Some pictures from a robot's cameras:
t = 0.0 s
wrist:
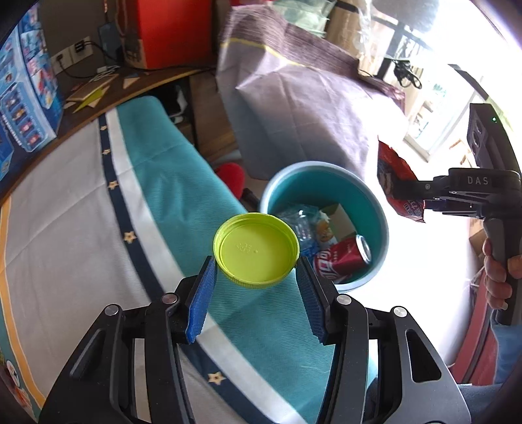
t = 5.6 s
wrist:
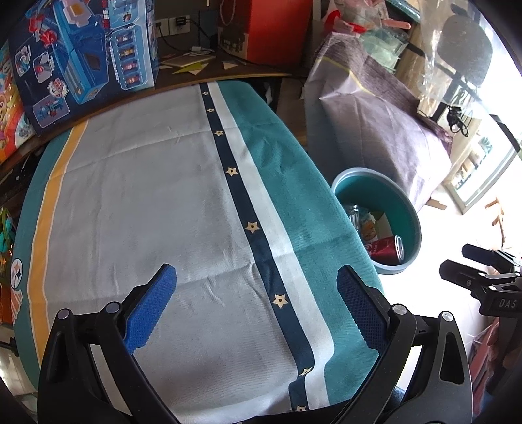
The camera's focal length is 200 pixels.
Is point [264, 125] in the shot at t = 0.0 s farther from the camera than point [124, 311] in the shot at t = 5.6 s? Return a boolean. True
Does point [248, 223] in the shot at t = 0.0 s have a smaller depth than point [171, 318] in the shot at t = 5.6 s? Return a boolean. True
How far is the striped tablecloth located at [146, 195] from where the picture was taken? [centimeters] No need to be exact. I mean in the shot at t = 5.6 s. 25
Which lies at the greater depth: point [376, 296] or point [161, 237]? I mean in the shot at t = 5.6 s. point [161, 237]
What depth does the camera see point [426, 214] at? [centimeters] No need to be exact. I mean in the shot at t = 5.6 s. 69
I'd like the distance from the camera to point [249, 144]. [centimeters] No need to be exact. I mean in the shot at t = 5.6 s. 31
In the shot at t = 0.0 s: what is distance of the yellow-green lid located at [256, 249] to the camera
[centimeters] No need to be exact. 13
